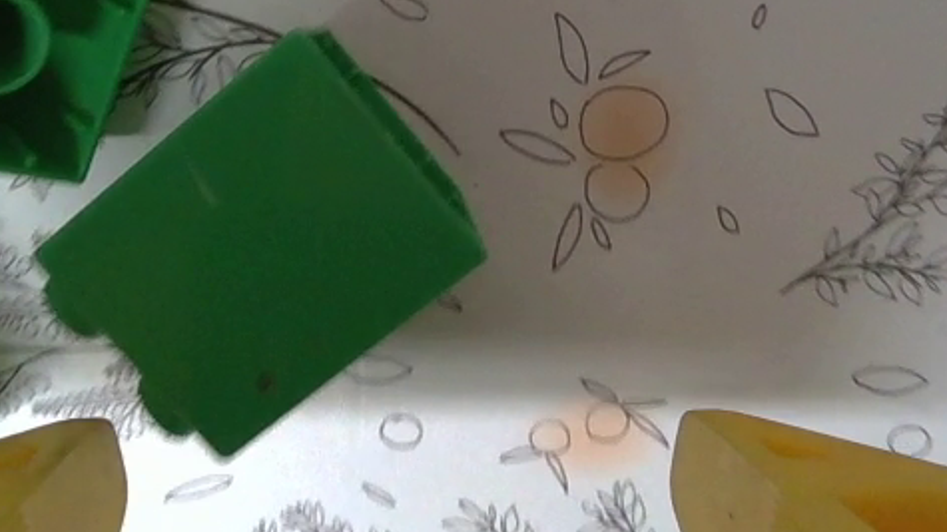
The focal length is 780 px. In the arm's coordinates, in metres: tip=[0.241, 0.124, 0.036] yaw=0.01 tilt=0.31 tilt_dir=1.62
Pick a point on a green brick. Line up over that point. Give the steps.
Green brick: at (254, 266)
Where the gripper would land: (400, 368)
Gap right in the picture ≈ -0.015 m
Gap up in the picture ≈ 0.026 m
Picture right, in the arm's axes = (cos(yaw), sin(yaw)) = (cos(0.01), sin(0.01)) = (1.000, 0.010)
Picture up, in the arm's axes = (-sin(yaw), cos(yaw)) = (-0.010, 1.000)
Move = gap right · picture right + gap up · picture up = -0.015 · (1.000, 0.010) + 0.026 · (-0.010, 1.000) = (-0.015, 0.026) m
Goal = tip + move = (0.241, 0.124) + (-0.015, 0.026) = (0.226, 0.150) m
Length of the move = √((-0.015)² + 0.026²) = 0.030 m
Already lined up (within 0.02 m)? 0.030 ≥ 0.02, so no
